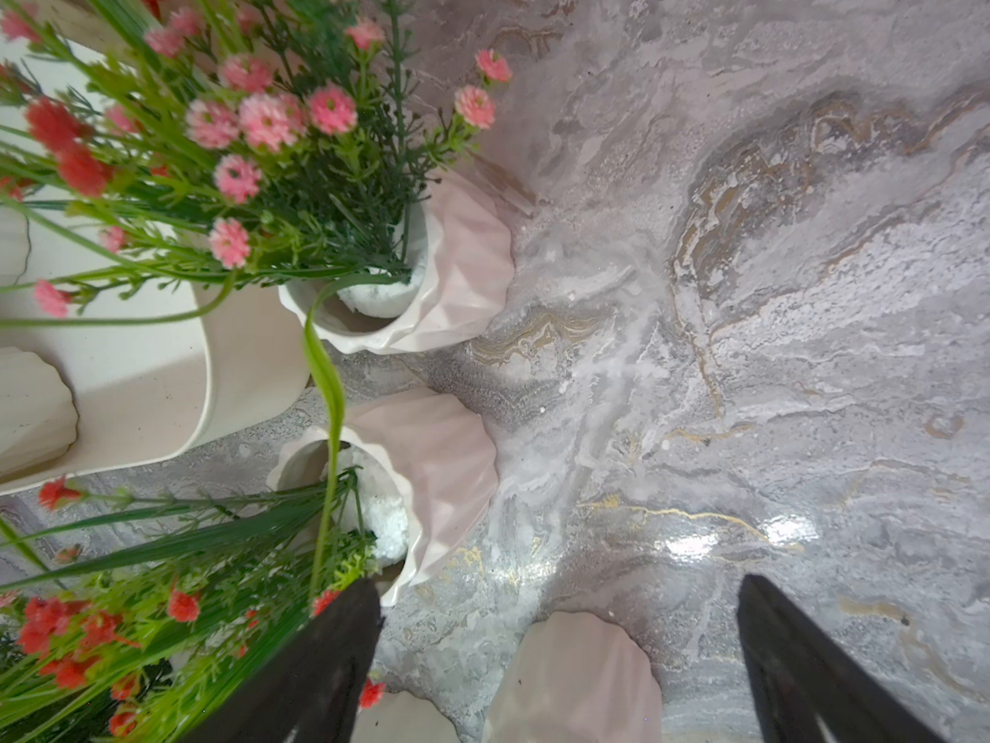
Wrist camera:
What is the remaining forward travel for the fingers to reach the potted gypsophila at x=260, y=137?
1) 2.0 inches
2) 0.8 inches
3) 1.3 inches
4) 3.1 inches
3) 1.3 inches
How far does the camera sit from the white faceted ceramic gypsophila pot at x=459, y=233?
1) 6.9 inches
2) 11.7 inches
3) 33.5 inches
4) 19.8 inches
1) 6.9 inches
Side of the potted gypsophila at x=260, y=137 with respect to the end effector: left or right?
1) left
2) right
1) left
